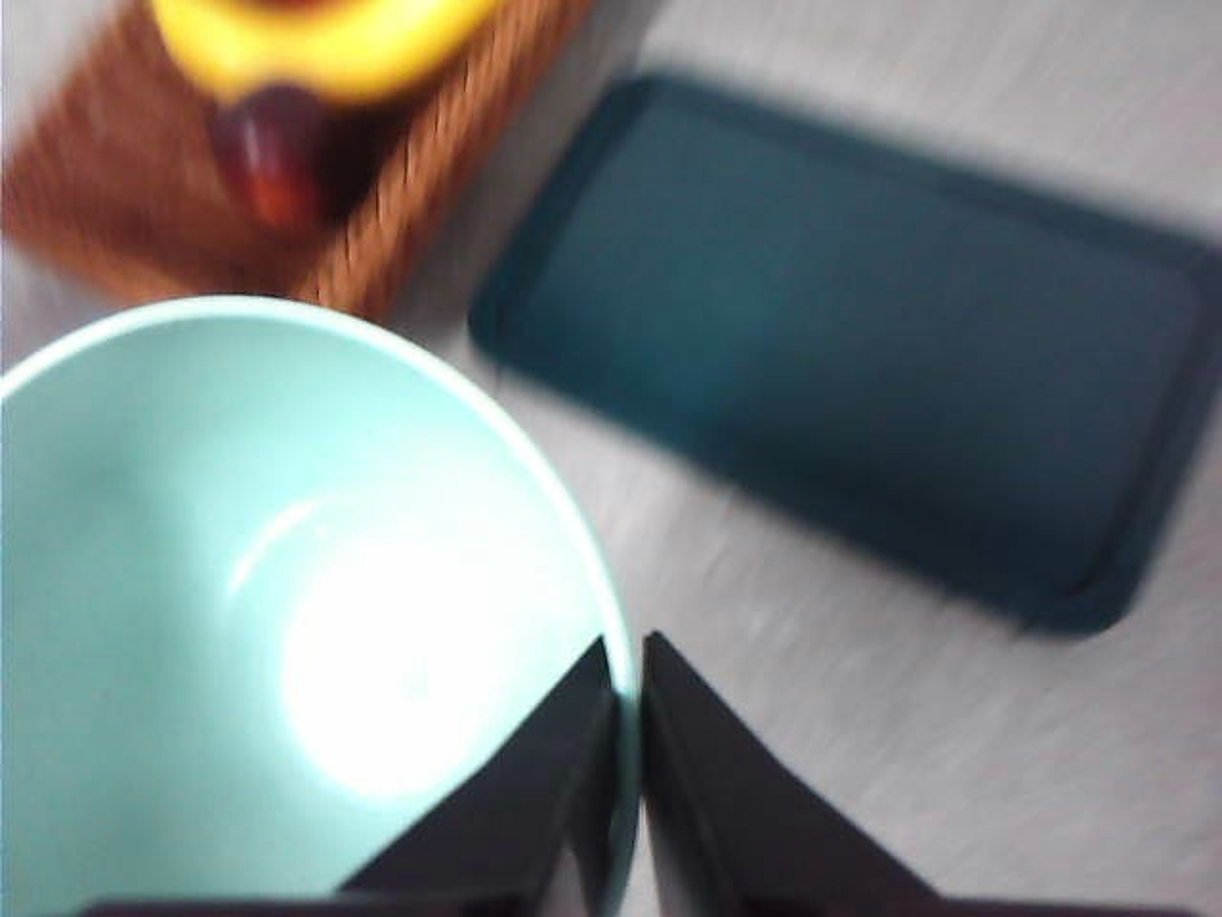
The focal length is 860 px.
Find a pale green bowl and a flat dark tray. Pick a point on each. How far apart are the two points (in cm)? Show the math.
Pale green bowl: pixel (289, 612), depth: about 17.2 cm
Flat dark tray: pixel (862, 325), depth: about 32.4 cm
Difference in the image plane: about 17.5 cm
Depth difference = 32.4 - 17.2 = 15.2 cm
Straight-line distance = sqrt(difference in the image plane^2 + depth difference^2) = sqrt(17.5^2 + 15.2^2) = 23.2 cm
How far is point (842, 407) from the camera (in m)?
0.316
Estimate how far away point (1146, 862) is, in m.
0.258
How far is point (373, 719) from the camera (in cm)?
16.9
